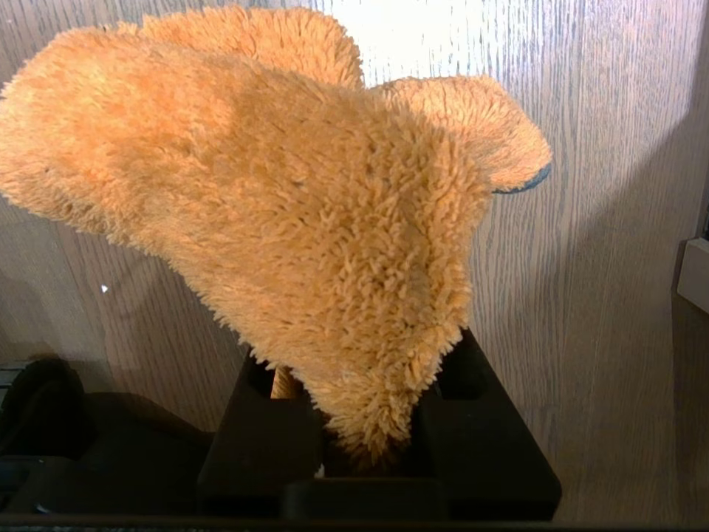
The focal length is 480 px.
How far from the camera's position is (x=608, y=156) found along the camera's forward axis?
44.3 centimetres

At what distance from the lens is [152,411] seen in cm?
51.3

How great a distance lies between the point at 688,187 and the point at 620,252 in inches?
3.18

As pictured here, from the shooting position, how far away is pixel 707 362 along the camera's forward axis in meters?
0.548

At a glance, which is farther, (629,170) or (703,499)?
(703,499)

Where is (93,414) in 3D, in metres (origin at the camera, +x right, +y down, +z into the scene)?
(-0.282, 0.160, 0.487)

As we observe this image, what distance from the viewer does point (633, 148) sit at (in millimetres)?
444

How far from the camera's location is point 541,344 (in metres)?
0.519

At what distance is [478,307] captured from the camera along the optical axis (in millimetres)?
498

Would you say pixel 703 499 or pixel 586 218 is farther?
pixel 703 499

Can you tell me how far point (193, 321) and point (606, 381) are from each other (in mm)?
453

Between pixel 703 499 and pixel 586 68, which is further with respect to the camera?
pixel 703 499

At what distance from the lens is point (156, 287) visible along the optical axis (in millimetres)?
450

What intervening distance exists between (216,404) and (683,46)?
550 millimetres

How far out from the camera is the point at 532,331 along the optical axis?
51.1cm

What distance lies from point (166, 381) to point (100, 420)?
8.3 cm

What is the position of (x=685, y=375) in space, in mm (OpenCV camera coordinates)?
(362, 121, 553)
